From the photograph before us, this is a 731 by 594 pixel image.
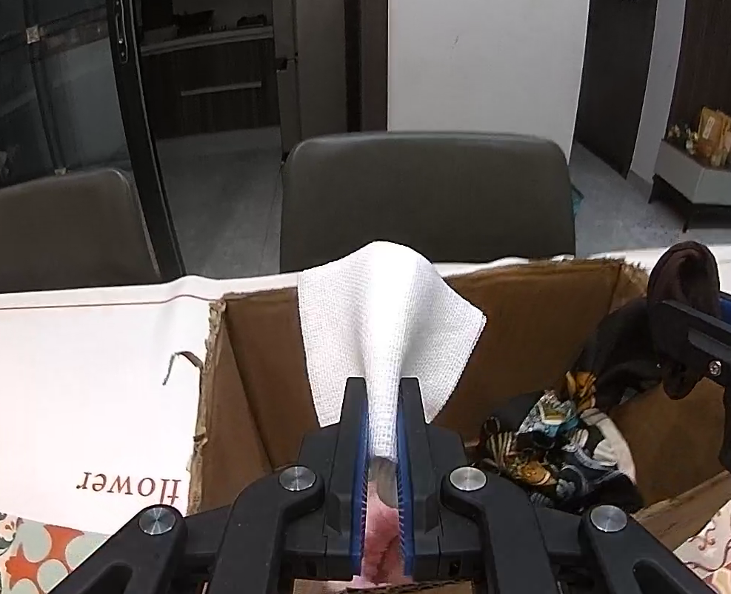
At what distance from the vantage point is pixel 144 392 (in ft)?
1.162

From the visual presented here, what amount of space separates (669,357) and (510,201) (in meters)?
0.435

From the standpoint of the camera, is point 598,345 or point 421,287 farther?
point 598,345

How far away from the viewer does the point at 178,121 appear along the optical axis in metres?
2.909

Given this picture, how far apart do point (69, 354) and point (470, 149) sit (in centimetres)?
51.0

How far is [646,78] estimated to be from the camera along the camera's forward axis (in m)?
2.094

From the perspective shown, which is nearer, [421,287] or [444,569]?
[444,569]

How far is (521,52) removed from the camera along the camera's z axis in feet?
3.540

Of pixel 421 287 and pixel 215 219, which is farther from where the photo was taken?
pixel 215 219

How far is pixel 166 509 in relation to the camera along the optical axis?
7.0 centimetres

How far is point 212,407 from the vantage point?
0.538ft

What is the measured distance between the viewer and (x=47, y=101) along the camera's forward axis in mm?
1107

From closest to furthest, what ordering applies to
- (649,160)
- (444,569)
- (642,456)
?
1. (444,569)
2. (642,456)
3. (649,160)

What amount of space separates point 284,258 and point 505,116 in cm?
94.8

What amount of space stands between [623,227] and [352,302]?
230.5 cm

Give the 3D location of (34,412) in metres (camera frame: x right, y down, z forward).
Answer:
(-0.302, 0.108, 0.326)

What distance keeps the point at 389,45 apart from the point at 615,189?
1.931 m

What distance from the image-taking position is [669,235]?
1.946 meters

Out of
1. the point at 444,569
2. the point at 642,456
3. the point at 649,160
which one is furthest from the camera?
the point at 649,160

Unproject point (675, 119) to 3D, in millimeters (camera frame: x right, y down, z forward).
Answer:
(1708, -964, 1950)

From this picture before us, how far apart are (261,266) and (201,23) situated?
2.236 metres

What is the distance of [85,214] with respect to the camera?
18.88 inches

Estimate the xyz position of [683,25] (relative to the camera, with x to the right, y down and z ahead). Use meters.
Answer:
(1.673, -1.416, 1.643)
